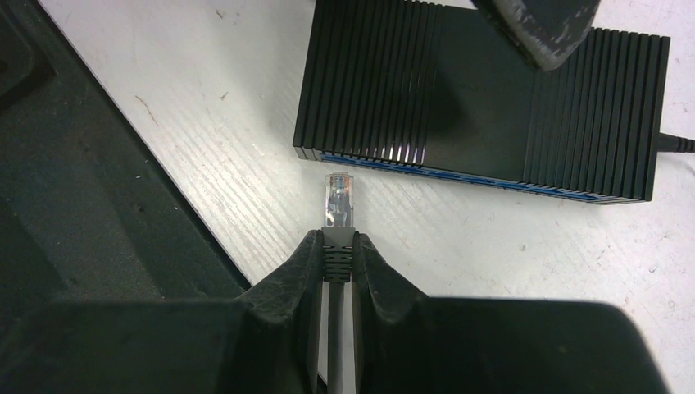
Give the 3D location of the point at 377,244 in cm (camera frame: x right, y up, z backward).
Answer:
(1.5, -2.1, -16.0)

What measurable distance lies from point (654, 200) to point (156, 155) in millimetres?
229

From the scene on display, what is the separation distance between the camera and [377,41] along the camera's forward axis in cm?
13.8

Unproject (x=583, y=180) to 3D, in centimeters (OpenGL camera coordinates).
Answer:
(9.1, 0.6, -13.5)

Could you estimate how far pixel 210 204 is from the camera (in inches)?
6.36

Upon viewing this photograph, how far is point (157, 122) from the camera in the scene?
16.3 cm

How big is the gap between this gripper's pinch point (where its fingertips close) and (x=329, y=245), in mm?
9

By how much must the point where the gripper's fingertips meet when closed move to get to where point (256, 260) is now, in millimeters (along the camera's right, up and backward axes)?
(-37, -11, -11)

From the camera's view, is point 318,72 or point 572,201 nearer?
point 318,72

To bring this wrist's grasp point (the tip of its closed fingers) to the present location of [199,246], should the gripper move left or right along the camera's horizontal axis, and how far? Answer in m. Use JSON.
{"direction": "left", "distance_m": 0.063}

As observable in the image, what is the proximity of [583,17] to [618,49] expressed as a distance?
0.09 meters

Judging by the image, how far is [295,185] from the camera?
162 mm

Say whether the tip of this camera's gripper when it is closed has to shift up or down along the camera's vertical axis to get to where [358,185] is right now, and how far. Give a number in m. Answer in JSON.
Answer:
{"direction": "up", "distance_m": 0.023}

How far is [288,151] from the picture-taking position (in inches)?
6.40

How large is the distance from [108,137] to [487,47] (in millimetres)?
169

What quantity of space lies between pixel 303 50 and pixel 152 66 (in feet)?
0.23

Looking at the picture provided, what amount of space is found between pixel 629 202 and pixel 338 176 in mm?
117

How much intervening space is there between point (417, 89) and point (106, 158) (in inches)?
5.59

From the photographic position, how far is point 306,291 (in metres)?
0.08

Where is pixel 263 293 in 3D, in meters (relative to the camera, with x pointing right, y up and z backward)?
(-0.019, -0.022, -0.082)

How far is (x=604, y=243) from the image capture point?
160 mm

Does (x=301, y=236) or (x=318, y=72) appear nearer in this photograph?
(x=318, y=72)

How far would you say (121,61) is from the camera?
0.17 m

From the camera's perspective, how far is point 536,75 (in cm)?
13.7
